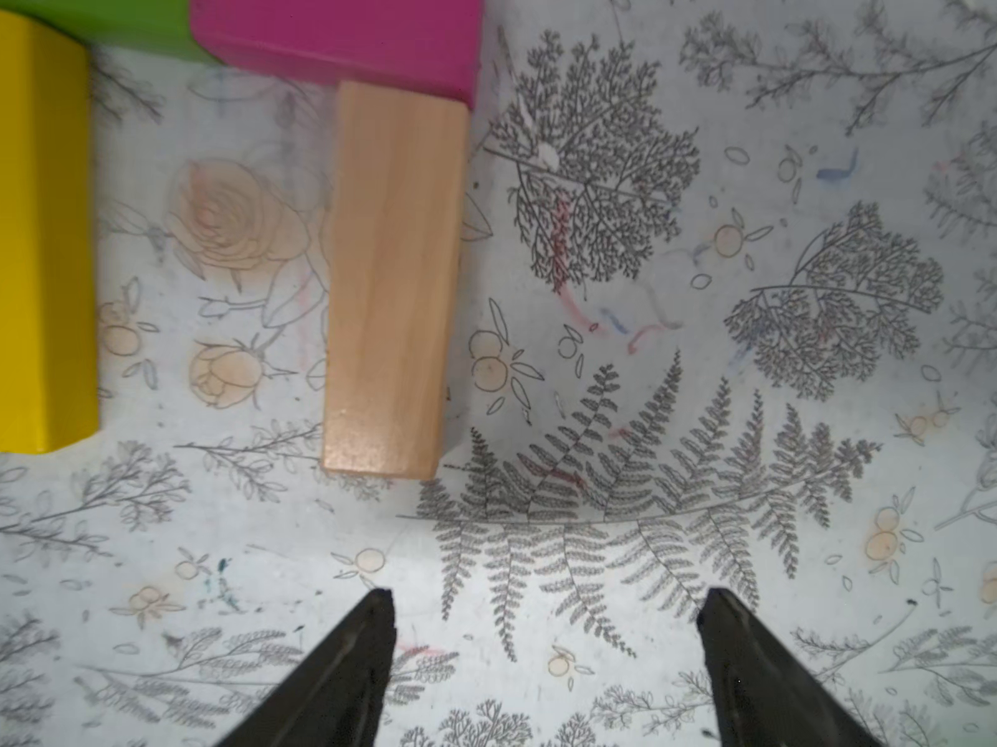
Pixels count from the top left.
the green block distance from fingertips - 5.8 inches
